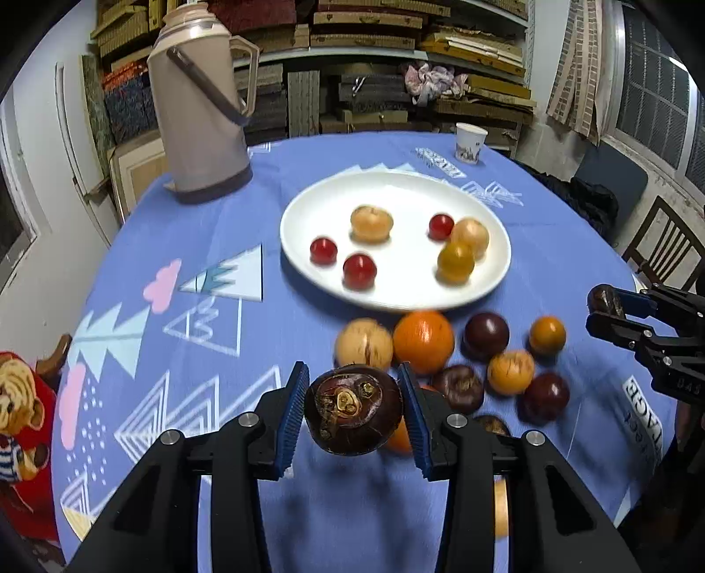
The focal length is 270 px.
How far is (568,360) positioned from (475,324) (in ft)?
0.403

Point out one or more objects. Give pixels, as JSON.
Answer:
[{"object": "dark brown round water chestnut", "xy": [353, 409]}]

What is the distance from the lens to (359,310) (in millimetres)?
247

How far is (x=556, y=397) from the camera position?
0.150 meters

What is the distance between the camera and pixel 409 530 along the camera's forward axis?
12.5cm

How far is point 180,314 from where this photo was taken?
0.793 feet

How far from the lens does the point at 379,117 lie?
3.938 ft

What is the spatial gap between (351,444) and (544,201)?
0.567m

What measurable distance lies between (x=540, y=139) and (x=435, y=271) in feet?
5.842

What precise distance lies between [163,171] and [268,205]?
3.820 ft

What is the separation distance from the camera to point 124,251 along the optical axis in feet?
1.018

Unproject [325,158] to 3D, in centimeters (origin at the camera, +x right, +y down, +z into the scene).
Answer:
(-5.9, -29.1, 50.2)

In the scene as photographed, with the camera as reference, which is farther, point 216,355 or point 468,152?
point 468,152

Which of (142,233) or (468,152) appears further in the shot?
(468,152)

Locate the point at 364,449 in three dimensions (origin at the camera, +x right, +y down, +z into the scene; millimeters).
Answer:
(4, 59, 96)

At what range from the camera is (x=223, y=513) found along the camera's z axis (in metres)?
0.040

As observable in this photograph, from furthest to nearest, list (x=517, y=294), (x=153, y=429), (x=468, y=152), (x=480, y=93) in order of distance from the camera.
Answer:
1. (x=480, y=93)
2. (x=468, y=152)
3. (x=517, y=294)
4. (x=153, y=429)

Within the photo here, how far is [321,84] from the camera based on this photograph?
1.272m
